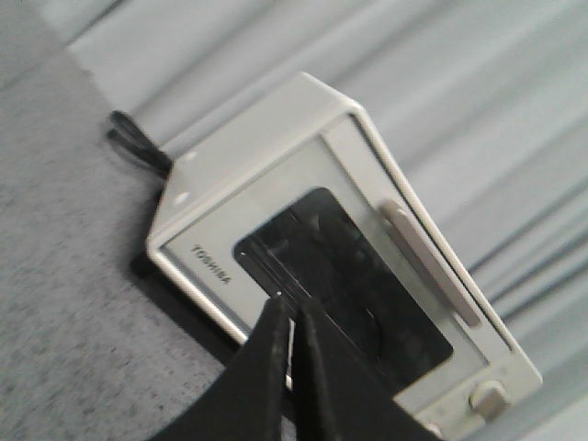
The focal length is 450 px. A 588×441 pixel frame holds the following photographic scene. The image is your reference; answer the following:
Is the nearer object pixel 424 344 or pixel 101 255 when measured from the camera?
pixel 101 255

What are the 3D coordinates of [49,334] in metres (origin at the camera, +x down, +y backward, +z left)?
(0.069, -0.239, 0.128)

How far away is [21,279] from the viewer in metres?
0.248

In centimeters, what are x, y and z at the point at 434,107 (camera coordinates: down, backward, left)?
(-13.1, -62.9, -19.3)

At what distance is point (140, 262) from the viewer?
0.348 m

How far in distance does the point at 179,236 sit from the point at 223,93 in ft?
0.993

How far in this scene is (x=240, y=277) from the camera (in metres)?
0.353

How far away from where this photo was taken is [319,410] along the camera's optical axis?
0.067m

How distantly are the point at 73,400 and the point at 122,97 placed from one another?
0.426 m

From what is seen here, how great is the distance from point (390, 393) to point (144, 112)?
0.436 m

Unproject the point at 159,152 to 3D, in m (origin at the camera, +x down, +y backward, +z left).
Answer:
(-0.061, -0.551, 0.164)

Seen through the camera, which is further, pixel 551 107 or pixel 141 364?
pixel 551 107

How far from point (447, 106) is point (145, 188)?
0.417 meters

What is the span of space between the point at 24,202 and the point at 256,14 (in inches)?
14.79

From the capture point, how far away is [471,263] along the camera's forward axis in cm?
71.4

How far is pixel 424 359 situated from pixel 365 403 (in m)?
0.399

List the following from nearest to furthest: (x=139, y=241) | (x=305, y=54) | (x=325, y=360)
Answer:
1. (x=325, y=360)
2. (x=139, y=241)
3. (x=305, y=54)

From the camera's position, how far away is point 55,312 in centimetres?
25.3

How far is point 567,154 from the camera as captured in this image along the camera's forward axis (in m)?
0.680

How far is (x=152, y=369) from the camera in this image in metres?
0.295

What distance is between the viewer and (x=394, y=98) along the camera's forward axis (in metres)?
0.618

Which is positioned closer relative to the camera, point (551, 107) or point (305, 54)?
point (305, 54)

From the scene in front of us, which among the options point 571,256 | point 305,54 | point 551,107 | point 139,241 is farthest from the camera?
point 571,256
